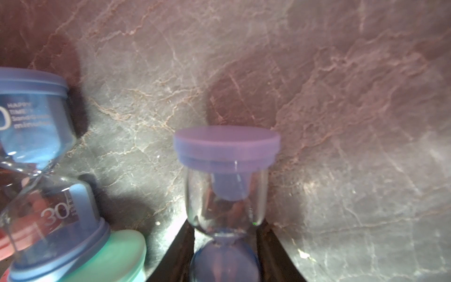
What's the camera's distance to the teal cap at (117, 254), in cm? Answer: Approx. 9.5 cm.
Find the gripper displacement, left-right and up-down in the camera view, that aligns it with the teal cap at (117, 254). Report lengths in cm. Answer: Left 6.4 cm, down 1.2 cm.
